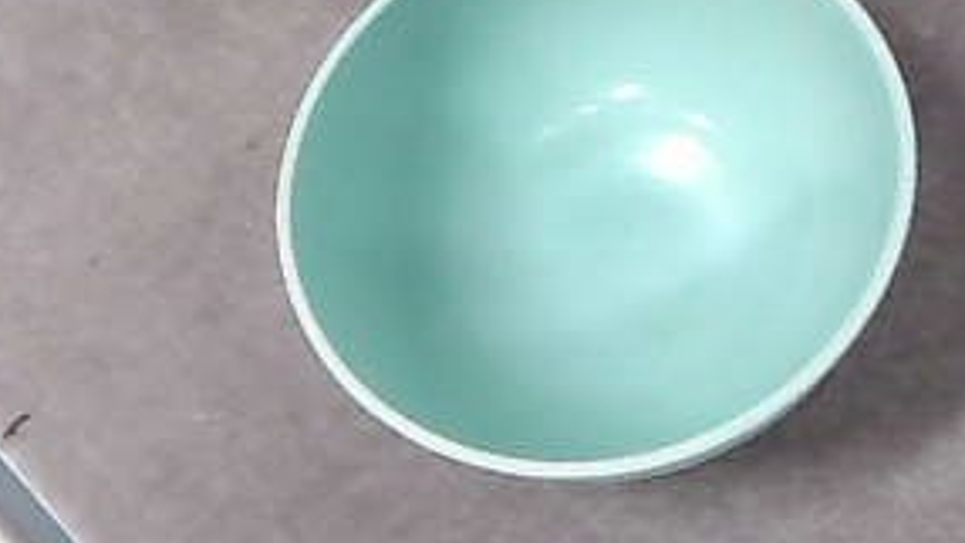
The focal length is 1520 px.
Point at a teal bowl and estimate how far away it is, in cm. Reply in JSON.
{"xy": [598, 170], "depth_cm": 34.4}
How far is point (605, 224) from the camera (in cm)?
34.1
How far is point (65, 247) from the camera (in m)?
0.39
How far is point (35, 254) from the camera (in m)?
0.39
